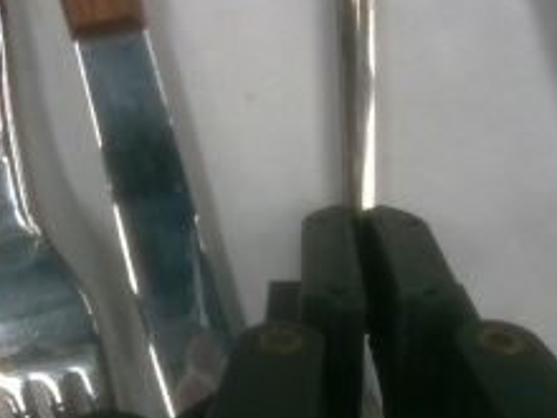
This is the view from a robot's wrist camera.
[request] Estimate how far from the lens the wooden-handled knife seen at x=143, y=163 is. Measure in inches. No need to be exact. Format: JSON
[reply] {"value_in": 4}
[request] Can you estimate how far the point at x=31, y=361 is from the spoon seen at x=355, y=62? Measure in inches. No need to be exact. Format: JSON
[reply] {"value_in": 3}
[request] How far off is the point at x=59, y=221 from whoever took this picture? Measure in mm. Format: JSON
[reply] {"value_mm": 109}
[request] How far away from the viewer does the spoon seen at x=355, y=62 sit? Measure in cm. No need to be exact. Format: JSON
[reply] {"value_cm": 11}
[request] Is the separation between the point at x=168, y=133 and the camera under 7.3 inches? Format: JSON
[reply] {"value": true}
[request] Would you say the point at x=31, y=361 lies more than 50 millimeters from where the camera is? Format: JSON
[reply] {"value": true}
